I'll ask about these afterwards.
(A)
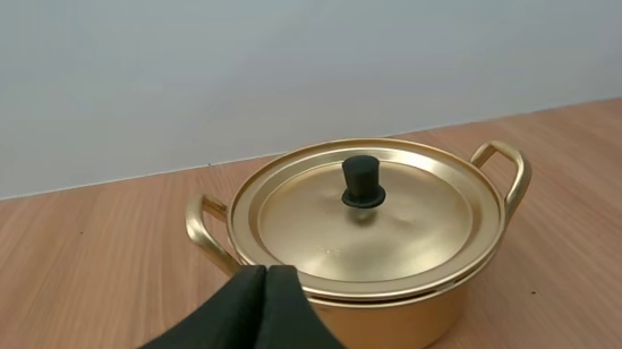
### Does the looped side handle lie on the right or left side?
Left

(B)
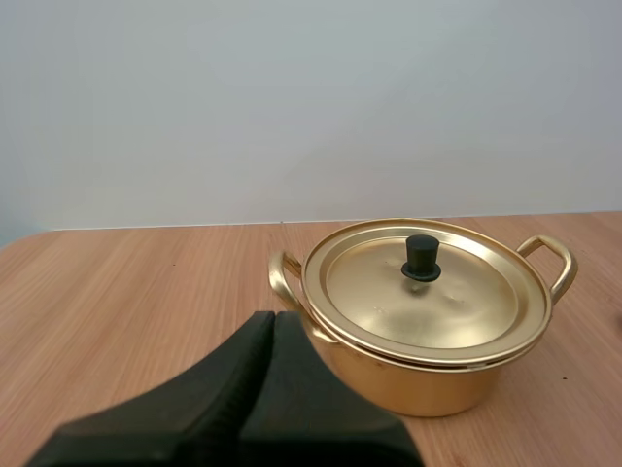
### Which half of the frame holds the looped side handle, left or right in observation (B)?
Right

